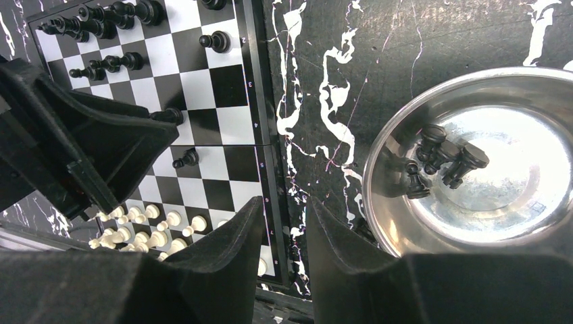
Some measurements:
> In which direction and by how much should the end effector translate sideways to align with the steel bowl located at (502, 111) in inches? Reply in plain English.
Taken left-right from the claw, the steel bowl is located 5.2 inches right.
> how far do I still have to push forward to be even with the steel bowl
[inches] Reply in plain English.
Counting only the direction the gripper points, the steel bowl is ahead of the jaw tips by 2.2 inches.
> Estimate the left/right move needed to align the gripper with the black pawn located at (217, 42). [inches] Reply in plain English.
In the left-right direction, the black pawn located at (217, 42) is displaced from the claw by 2.0 inches left.
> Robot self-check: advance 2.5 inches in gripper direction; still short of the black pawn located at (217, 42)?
Yep.
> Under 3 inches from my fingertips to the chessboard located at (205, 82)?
Nope.
